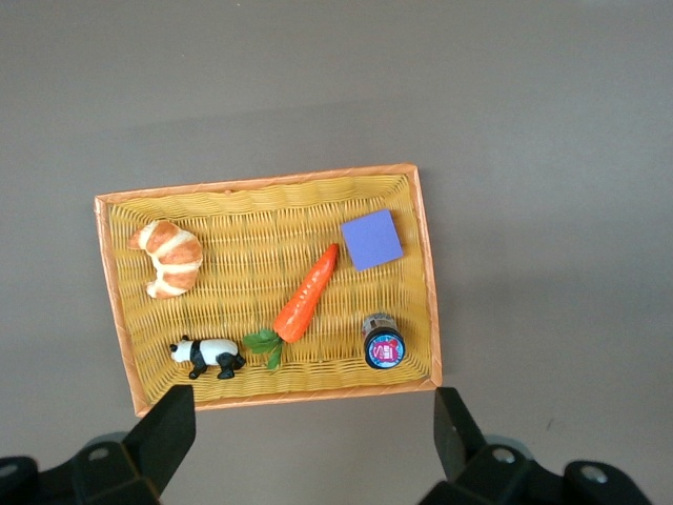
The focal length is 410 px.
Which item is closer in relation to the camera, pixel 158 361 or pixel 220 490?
pixel 158 361

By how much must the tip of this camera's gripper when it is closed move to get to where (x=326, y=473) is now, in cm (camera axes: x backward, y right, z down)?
(-42.7, -0.9, 25.4)

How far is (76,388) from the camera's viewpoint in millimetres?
576

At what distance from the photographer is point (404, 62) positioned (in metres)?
0.535

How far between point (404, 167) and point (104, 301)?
0.445 meters

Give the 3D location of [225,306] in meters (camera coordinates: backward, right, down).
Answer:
(-0.560, -0.157, 0.068)

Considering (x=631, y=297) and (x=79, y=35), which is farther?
(x=631, y=297)

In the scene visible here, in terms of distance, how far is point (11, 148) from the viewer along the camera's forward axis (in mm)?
542

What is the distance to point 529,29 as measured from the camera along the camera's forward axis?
53.2 cm

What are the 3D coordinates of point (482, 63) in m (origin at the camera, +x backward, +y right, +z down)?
(-0.536, 0.188, -0.256)

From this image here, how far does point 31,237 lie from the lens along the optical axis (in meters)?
0.554

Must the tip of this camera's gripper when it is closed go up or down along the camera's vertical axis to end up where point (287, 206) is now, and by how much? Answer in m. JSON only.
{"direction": "up", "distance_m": 0.129}

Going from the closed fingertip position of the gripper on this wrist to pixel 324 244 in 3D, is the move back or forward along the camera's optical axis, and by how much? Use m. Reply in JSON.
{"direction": "forward", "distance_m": 0.388}

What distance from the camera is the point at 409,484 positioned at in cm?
59.4

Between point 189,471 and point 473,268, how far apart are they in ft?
1.647

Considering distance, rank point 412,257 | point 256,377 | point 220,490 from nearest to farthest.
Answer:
point 412,257 < point 256,377 < point 220,490

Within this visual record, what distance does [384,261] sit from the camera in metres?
0.493

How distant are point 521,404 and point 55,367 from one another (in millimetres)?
666

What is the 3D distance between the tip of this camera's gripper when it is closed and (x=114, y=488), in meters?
0.088

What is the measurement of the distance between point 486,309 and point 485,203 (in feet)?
0.484

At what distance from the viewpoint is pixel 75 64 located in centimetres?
53.3

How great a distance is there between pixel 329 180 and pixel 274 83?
162mm

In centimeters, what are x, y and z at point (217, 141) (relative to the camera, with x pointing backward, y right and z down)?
(-54.4, -16.4, -15.5)

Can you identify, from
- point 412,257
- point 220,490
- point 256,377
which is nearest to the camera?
point 412,257

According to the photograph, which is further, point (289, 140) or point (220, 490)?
point (220, 490)

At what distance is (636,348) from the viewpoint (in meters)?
0.575

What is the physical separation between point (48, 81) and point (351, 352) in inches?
21.40
